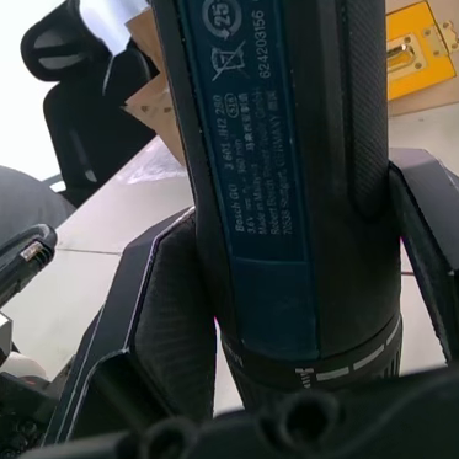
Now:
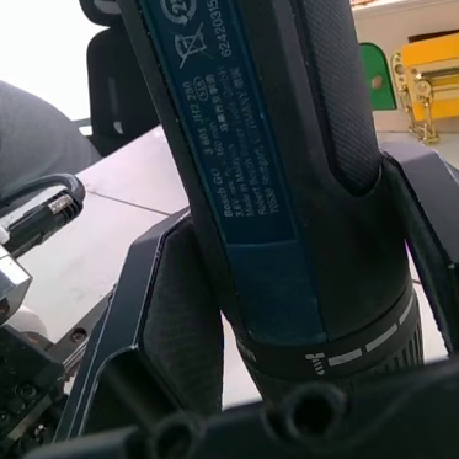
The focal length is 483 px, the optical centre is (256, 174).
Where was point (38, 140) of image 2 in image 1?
[11, 208]
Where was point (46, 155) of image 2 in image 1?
[21, 220]
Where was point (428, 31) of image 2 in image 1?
hidden
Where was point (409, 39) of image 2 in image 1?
hidden
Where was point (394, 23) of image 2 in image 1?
hidden
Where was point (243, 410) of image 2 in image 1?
on the gripper
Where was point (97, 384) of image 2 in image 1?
on the gripper
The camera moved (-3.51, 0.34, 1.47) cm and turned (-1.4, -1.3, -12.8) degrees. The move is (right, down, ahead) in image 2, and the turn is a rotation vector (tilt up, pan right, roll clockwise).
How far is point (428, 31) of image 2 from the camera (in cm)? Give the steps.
Same point in image 1: hidden, so can't triangulate
Estimated depth ~ 40.1 cm
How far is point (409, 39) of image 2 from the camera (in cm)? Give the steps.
Same point in image 1: hidden, so can't triangulate
Estimated depth ~ 41.3 cm
